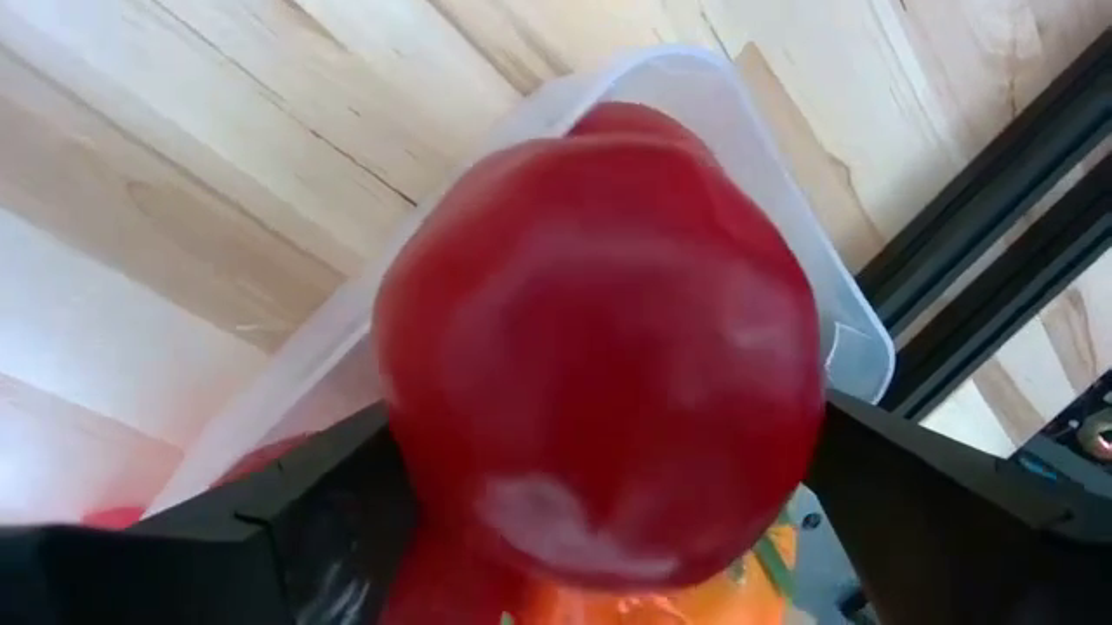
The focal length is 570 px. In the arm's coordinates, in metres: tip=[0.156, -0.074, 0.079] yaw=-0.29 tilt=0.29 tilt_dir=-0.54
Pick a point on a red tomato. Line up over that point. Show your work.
Red tomato: pixel (598, 339)
Going straight down, the gripper lands at: (519, 263)
Error right in the image ≈ -0.013 m, after correcting for the viewing angle (in raw pixels, the point is right of the landing spot)
Error up in the image ≈ 0.030 m, after correcting for the viewing angle (in raw pixels, the point is below the landing spot)
Image right, in the arm's axes = (cos(yaw), sin(yaw)) = (cos(-0.29), sin(-0.29)) = (0.958, -0.286)
Image up, in the arm's axes = (-sin(yaw), cos(yaw)) = (0.286, 0.958)
Move = error right * image right + error up * image up = -0.013 * (0.958, -0.286) + 0.030 * (0.286, 0.958) = (-0.004, 0.032) m
Goal = tip + move = (0.156, -0.074) + (-0.004, 0.032) = (0.152, -0.042) m
Distance to move = sqrt((-0.004)^2 + 0.032^2) = 0.032 m
Lined up before moving (within 0.02 m)? 0.032 >= 0.02, so no
